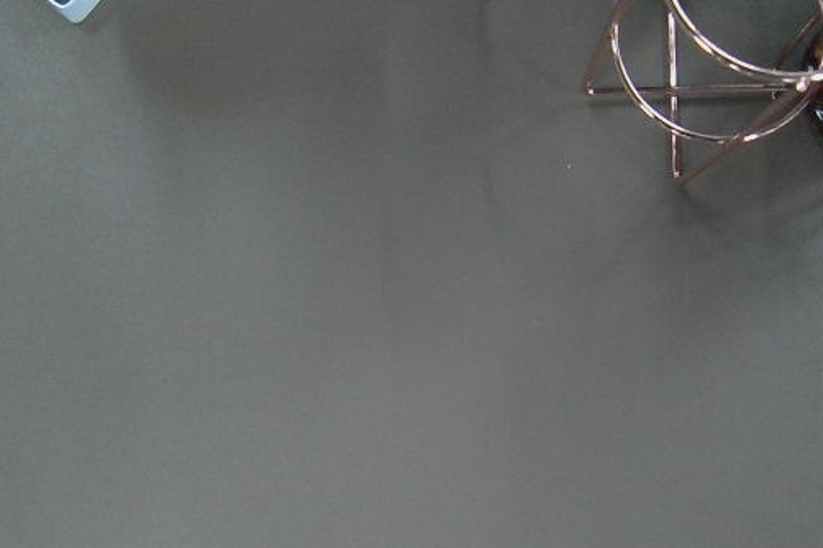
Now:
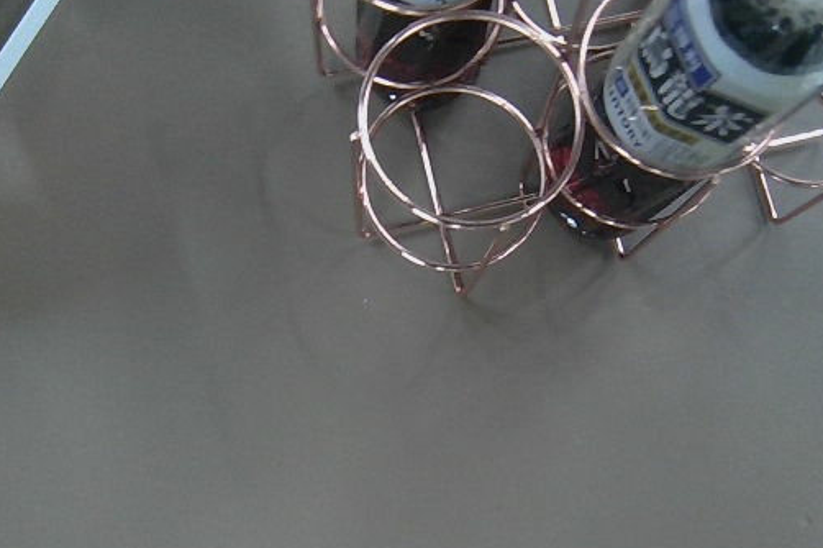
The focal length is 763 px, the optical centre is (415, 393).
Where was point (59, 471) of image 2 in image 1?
[212, 278]
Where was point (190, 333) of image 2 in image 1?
[374, 162]
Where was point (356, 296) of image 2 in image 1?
[561, 158]
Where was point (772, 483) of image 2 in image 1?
out of view
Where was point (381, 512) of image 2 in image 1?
[535, 398]
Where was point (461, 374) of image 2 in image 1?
[656, 270]
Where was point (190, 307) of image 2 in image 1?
[380, 133]
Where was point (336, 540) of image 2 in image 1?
[482, 416]
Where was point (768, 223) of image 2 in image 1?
out of view
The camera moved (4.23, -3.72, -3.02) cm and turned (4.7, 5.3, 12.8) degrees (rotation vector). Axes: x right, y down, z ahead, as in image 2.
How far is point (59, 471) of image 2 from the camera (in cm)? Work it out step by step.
Same point in image 1: (212, 278)
Lens distortion: small
Corrected for the turn = (212, 278) rotated by (-4.7, -5.3, -12.8) degrees = (122, 395)
Disparity in y = 395 - 471 = -76 px
Pixels from centre = 395 - 393 = 2 px
Depth = (focal length × move down - pixels from centre × move ahead) / disparity = (763 × (-3.72) - 2 × (-3.02)) / (-76) = (-2838.36 - (-6.04)) / (-76) = -2832.32 / (-76) = 37.3 cm
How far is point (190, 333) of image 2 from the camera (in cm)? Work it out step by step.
Same point in image 1: (374, 162)
Lens distortion: small
Corrected for the turn = (374, 162) rotated by (-4.7, -5.3, -12.8) degrees = (262, 248)
Disparity in y = 248 - 333 = -85 px
Pixels from centre = 248 - 393 = -145 px
Depth = (focal length × move down - pixels from centre × move ahead) / disparity = (763 × (-3.72) - (-145) × (-3.02)) / (-85) = (-2838.36 - 437.9) / (-85) = -3276.26 / (-85) = 38.5 cm
